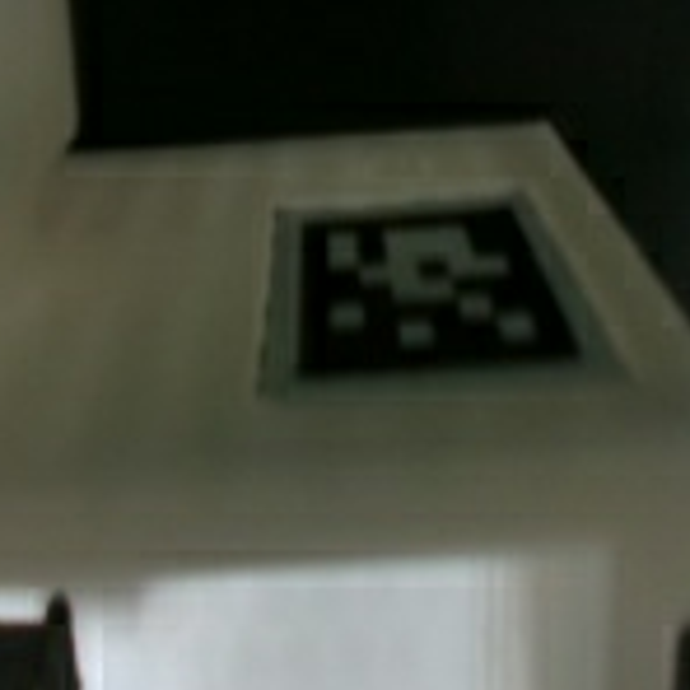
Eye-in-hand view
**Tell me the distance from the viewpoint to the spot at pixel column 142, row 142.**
Maybe 8.2 centimetres.

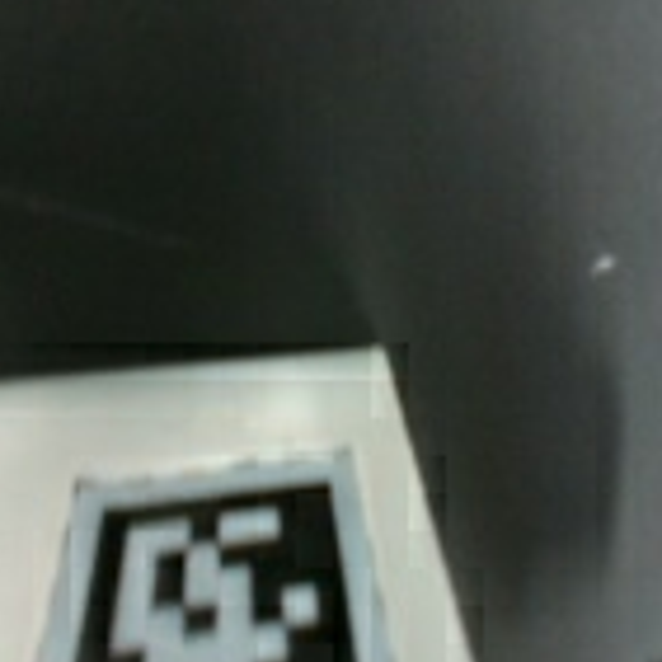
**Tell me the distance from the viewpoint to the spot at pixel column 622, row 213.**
Maybe 8.6 centimetres.

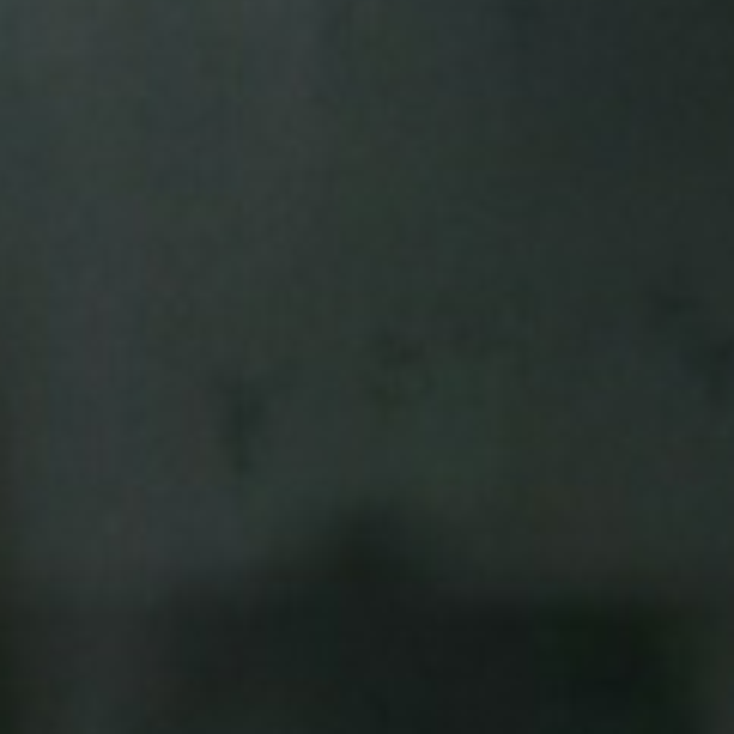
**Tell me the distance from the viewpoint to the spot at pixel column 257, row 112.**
Maybe 13.3 centimetres.

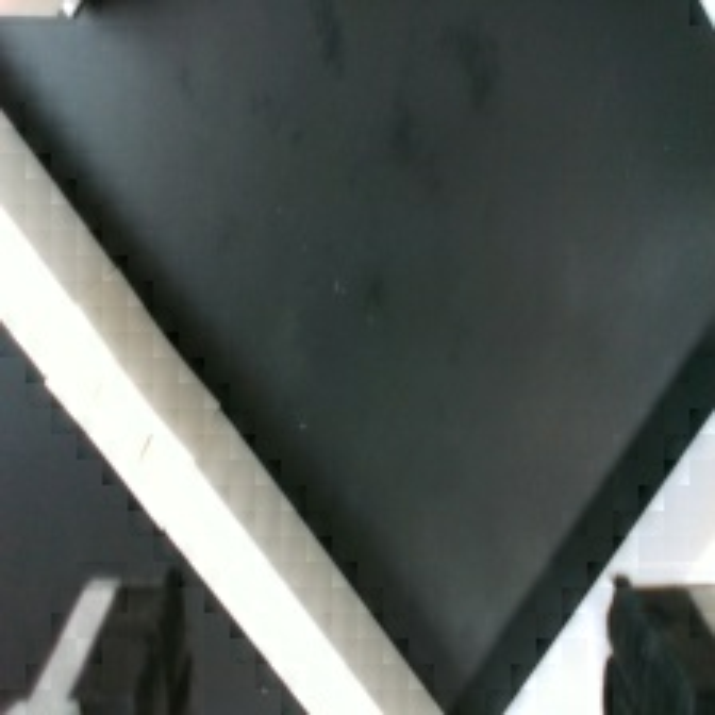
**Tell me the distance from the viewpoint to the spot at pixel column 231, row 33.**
Maybe 18.2 centimetres.

